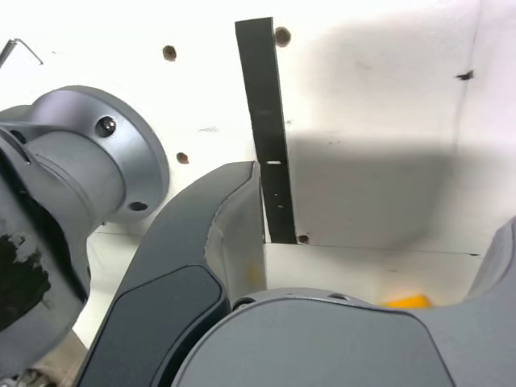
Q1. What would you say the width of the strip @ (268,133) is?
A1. 19 mm

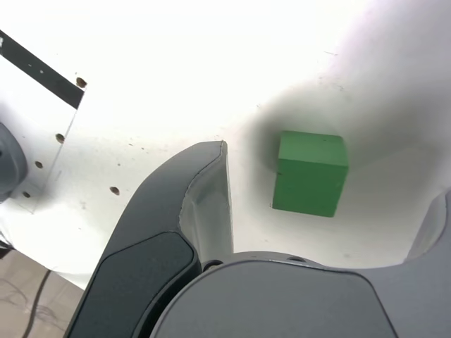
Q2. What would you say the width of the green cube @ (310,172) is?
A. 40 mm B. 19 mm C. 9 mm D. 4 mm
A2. A

